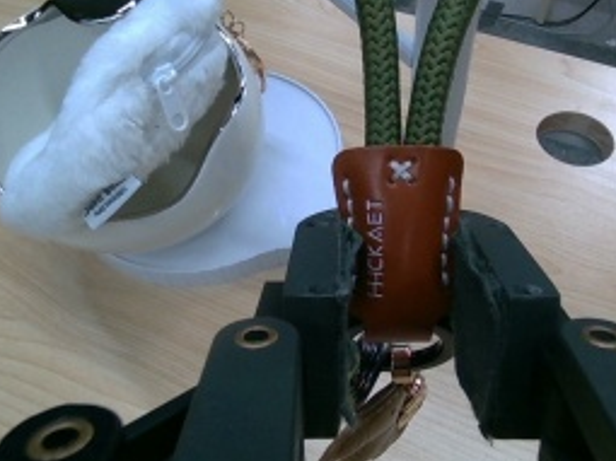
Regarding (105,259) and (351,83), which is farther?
(351,83)

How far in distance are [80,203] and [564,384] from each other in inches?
6.86

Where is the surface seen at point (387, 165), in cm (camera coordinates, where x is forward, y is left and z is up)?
(8.8, -1.4, 1.1)

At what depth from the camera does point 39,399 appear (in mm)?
267

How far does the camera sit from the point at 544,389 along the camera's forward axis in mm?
74

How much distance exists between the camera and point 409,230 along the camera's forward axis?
0.293ft

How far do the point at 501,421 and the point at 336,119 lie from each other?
302mm

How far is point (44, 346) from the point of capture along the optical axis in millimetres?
284

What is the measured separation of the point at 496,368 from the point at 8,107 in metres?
0.285

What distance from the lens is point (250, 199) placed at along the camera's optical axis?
0.310 m

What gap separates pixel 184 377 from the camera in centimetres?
26.6

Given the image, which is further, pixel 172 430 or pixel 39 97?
pixel 39 97

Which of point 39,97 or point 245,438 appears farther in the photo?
point 39,97

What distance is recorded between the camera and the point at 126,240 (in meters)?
0.246

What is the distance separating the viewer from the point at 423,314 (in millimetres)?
92

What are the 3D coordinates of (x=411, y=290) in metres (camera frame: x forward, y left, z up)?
(0.091, -0.018, -0.011)

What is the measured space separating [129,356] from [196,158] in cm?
11.2

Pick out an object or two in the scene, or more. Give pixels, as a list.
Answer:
- gold clasp [378, 428]
- white post [457, 71]
